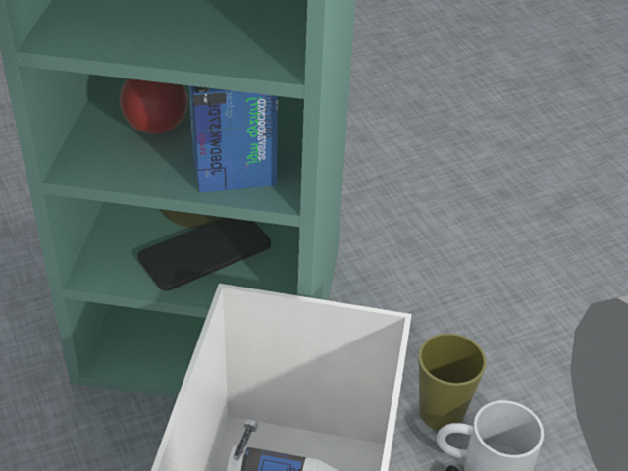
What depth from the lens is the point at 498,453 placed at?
1056mm

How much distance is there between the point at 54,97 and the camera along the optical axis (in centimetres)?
99.3

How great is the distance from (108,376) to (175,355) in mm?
84

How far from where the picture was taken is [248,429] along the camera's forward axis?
109.5 centimetres

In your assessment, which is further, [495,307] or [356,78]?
[356,78]

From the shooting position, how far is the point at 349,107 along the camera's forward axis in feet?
5.38

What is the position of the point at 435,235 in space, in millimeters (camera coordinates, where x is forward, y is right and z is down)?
(1419, 172, 1)

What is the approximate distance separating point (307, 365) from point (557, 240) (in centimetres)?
50.7

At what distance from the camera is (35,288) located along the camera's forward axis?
51.85 inches

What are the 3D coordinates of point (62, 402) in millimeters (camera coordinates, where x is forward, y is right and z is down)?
(1183, -298, 198)

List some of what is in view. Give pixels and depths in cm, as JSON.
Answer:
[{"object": "phone", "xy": [202, 251], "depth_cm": 113.0}, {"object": "box", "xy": [234, 138], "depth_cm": 94.7}]

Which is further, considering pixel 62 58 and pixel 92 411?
pixel 92 411

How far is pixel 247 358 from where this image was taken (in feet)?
3.59

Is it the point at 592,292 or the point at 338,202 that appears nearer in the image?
the point at 338,202

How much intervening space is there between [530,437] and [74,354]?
0.53 m

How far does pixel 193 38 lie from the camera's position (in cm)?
91.1

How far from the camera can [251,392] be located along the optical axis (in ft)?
3.72

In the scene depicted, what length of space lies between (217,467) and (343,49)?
48.3cm
